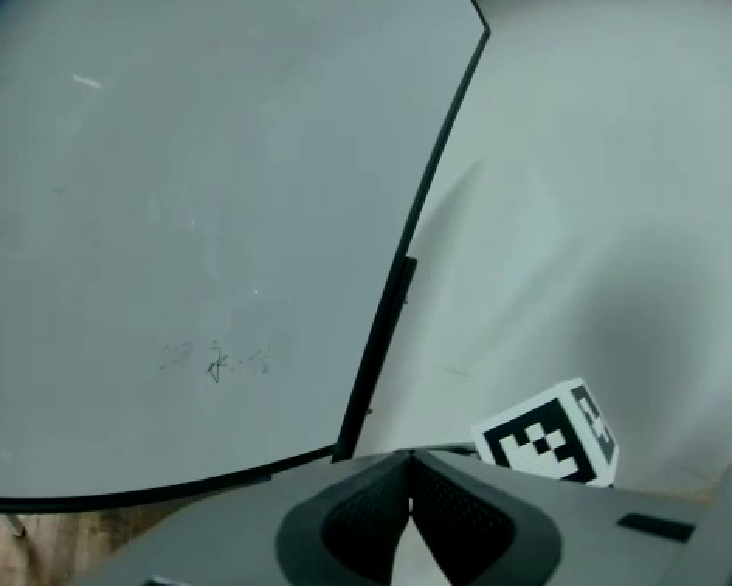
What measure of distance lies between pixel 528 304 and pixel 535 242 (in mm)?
129

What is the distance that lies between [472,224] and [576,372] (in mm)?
402

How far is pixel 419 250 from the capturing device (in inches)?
25.88

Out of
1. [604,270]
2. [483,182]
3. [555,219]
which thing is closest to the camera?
[604,270]

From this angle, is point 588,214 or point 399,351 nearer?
point 588,214

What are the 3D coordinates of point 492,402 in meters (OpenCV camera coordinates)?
(0.241, 0.208, 0.375)

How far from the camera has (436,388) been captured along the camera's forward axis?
488mm

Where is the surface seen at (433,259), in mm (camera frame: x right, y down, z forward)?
(175, -91, 602)

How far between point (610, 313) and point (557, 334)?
0.096 m

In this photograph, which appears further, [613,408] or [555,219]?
[555,219]

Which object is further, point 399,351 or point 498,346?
point 399,351

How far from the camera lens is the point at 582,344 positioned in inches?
10.90

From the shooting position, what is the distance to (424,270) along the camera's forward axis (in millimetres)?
621

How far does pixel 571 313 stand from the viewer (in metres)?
0.305

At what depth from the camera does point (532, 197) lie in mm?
416

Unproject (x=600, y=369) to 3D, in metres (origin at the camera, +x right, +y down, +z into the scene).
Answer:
(0.362, 0.107, 0.241)

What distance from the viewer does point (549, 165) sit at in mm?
397

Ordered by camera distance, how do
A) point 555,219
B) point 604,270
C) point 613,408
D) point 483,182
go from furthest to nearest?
point 483,182 > point 555,219 > point 604,270 > point 613,408

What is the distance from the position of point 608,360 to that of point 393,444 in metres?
0.540

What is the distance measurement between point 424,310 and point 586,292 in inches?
14.51

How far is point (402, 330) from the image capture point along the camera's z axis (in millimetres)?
630

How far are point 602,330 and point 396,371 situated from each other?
0.487 meters

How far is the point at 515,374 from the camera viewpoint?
35.6cm
